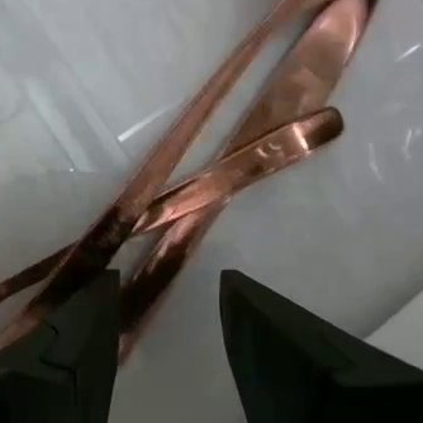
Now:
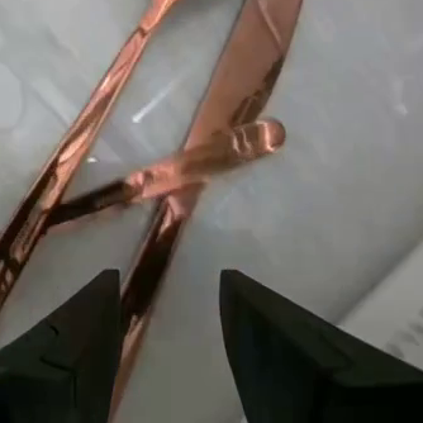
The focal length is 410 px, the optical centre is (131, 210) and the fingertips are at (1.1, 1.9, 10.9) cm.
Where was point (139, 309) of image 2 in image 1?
[139, 312]
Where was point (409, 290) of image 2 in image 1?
out of view
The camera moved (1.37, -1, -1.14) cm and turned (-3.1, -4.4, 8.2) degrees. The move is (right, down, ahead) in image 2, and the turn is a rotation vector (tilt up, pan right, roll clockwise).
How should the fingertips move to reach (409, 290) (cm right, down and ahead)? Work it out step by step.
Same point in image 1: out of view, so can't triangulate
Depth by eye ~ 13.1 cm
Right of the camera = (x - centre x) * depth / focal length = (409 - 131) * 13.1 / 410 = 8.9 cm
Down from the camera = (y - centre y) * depth / focal length = (290 - 210) * 13.1 / 410 = 2.6 cm
Offset = (right, down, depth) - fingertips = (8.9, 2.6, 13.1) - (1.1, 1.9, 10.9) = (7.8, 0.7, 2.2) cm
Between the fingers? no
